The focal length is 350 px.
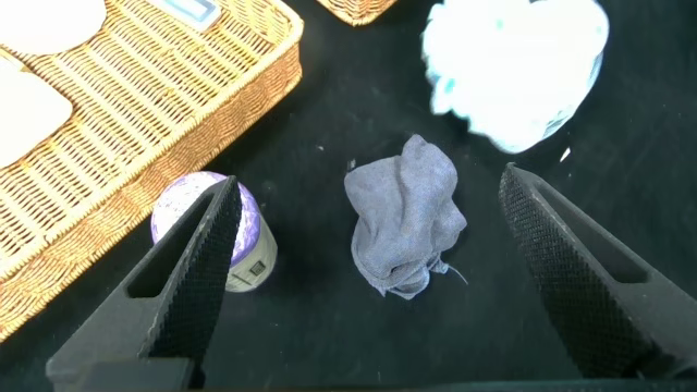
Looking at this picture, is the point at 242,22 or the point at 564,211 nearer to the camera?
the point at 564,211

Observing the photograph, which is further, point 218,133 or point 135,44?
point 135,44

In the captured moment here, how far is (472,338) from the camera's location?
0.297m

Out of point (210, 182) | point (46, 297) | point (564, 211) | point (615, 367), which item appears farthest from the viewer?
point (46, 297)

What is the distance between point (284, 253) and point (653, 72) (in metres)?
0.490

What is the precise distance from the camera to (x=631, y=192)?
14.39 inches

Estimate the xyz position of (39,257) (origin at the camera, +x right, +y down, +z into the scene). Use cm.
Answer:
(-20.9, 4.3, 24.1)

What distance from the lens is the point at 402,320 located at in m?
0.297

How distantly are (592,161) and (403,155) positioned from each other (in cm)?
22.9

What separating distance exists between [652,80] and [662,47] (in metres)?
0.059

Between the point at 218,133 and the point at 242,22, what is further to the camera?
the point at 242,22

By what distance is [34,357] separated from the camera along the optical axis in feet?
0.879

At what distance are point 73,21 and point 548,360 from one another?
0.553m

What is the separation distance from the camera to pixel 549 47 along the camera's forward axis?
0.229 metres

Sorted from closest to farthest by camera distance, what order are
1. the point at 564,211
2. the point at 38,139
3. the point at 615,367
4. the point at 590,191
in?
the point at 615,367 → the point at 564,211 → the point at 38,139 → the point at 590,191

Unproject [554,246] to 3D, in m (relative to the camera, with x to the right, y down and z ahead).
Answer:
(0.055, 0.013, 0.089)

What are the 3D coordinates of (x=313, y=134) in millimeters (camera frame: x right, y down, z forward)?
(-28, -60, 351)

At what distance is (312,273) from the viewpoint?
304mm

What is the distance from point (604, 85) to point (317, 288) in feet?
1.340

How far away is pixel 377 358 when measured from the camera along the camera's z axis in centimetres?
28.5

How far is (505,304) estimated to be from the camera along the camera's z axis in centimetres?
30.9

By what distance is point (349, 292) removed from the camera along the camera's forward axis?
11.85 inches

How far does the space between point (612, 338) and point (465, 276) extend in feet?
0.832
